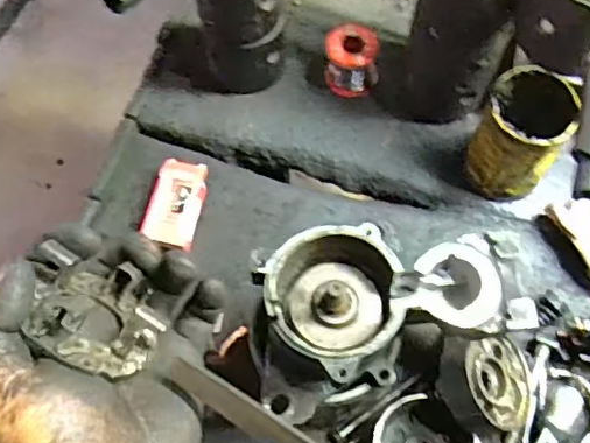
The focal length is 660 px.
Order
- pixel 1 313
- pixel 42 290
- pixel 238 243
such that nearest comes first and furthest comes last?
pixel 1 313 → pixel 42 290 → pixel 238 243

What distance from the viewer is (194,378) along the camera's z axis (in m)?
0.310

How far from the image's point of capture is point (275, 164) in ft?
2.182

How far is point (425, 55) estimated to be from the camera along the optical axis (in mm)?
572

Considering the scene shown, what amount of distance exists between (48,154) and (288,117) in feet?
2.827

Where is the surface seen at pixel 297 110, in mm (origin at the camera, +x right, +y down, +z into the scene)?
(4, -110, 645)

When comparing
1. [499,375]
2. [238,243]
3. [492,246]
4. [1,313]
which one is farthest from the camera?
[238,243]

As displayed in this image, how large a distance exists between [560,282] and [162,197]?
368 millimetres

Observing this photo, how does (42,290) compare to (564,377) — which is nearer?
(42,290)

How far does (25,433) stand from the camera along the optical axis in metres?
0.253

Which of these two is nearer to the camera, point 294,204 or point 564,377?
point 564,377

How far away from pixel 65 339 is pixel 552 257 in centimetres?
45.2

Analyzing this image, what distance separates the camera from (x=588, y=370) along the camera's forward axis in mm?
541

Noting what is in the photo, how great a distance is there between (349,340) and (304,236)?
0.075 m

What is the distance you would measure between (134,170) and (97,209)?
53 millimetres

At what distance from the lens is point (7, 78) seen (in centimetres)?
157.4

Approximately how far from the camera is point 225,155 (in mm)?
660

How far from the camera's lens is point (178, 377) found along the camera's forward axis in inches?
12.24

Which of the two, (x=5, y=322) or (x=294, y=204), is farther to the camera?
(x=294, y=204)

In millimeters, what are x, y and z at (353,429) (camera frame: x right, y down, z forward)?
(49, 171, 539)

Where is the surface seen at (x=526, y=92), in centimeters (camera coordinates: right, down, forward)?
(19.6, -10.9, 54.0)

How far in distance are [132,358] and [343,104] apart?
0.405 m

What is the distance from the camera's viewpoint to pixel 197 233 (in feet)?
1.993
